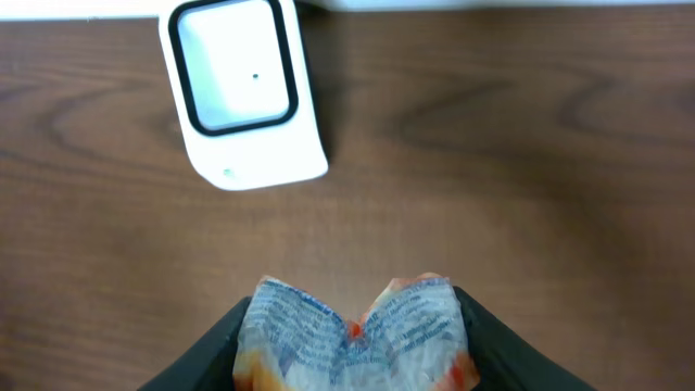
Could the gripper sweep through the whole right half of the photo and hit the white barcode scanner?
=> no
If the camera had to face away from the white barcode scanner, which way would it rotate, right or left?
=> right
If the camera faces along -z, as in OpenGL, which would have the larger z coordinate, the white barcode scanner or the packet at (305, 352)?
=> the packet
In the OpenGL convention, where the camera looks down the negative z axis, which object has a z value nearer to zero, the packet at (305, 352) or the white barcode scanner?
=> the packet
